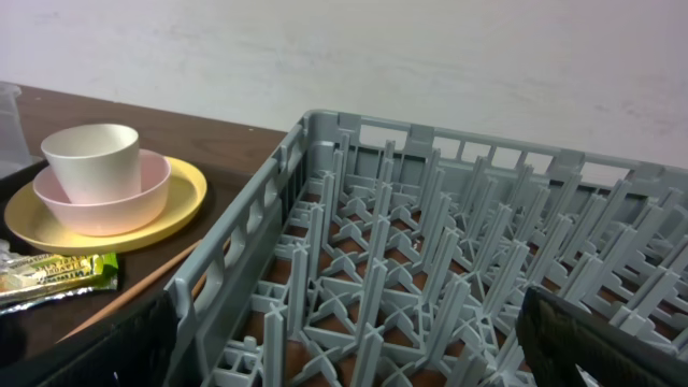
Query: Is my hand over to the right of the white cup?
Result: Yes
Query: Direction to move the pale pink bowl at (111, 218) so it's aligned with the gripper (right/left, image frame)?
Result: Right
Query: Would 8.8 cm of travel straight ahead put the fingertips further forward than the white cup?
Result: No
